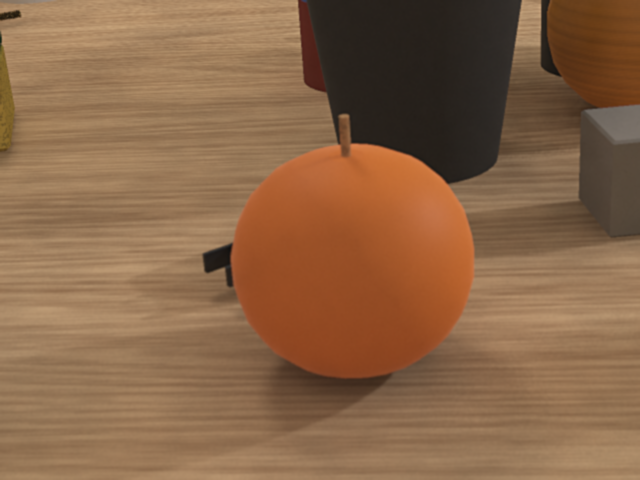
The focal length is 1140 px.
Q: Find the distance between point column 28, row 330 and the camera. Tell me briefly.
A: 13 inches from the camera.
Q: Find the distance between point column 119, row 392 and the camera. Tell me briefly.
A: 12 inches from the camera.
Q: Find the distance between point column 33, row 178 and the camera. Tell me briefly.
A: 17 inches from the camera.
